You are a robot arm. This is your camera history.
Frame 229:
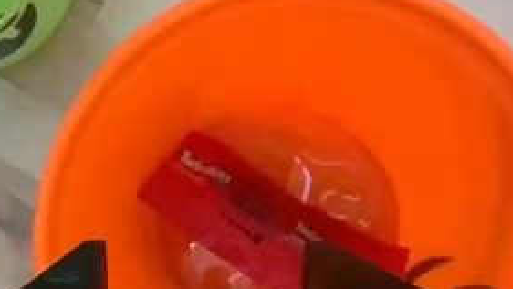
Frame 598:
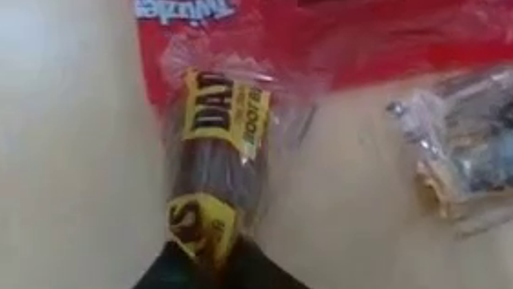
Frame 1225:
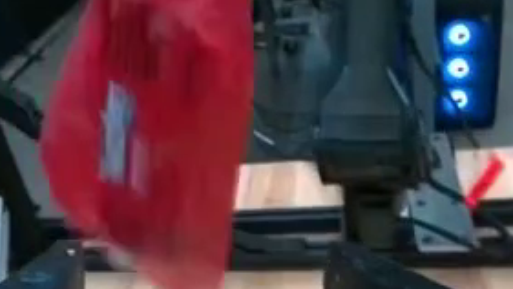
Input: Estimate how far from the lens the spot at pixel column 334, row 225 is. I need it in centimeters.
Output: 62.6 centimetres
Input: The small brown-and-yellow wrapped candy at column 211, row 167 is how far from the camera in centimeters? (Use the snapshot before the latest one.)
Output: 10.6 centimetres
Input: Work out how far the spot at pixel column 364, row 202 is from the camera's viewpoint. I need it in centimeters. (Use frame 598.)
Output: 12.4 centimetres
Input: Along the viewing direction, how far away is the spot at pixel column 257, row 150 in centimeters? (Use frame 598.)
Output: 11.2 centimetres
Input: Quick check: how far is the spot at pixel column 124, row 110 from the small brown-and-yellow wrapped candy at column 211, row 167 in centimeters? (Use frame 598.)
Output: 3.0 centimetres
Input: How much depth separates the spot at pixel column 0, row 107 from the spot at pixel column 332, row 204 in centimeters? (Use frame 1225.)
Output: 12.2 centimetres
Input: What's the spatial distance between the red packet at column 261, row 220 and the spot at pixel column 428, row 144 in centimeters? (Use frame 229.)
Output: 7.2 centimetres
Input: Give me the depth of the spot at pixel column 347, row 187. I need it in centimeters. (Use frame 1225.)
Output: 54.3 centimetres
